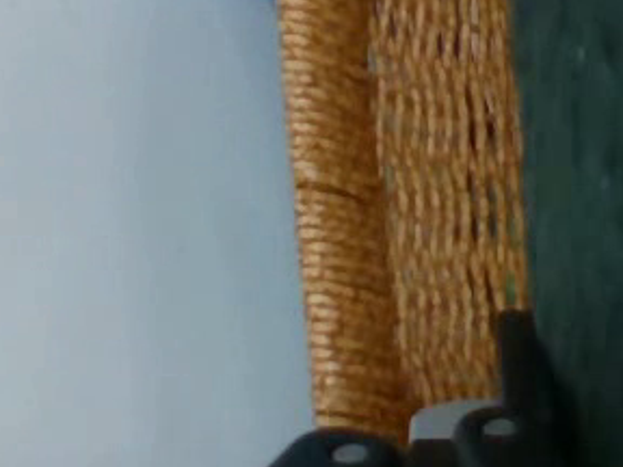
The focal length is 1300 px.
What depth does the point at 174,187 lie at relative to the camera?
1.408ft

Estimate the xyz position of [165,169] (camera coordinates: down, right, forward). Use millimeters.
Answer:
(-21, -47, 430)

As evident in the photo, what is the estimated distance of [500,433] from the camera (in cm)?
14.2

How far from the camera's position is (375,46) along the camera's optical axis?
0.29 m

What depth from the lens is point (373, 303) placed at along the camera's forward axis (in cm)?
27.4

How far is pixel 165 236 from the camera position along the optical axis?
1.394 ft

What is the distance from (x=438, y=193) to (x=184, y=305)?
0.16m

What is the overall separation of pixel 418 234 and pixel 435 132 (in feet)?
0.08

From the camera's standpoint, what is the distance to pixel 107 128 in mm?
427

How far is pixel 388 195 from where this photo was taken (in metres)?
0.28

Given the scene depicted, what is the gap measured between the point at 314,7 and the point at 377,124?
28 mm

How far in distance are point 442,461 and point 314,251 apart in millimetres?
124

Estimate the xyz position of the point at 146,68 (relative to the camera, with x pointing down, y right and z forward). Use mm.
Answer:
(-54, -53, 433)

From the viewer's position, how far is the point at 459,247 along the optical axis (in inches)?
10.97

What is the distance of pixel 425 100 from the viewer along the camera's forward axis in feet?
0.94

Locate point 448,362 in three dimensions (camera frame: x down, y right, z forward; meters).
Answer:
(0.027, 0.029, 0.273)
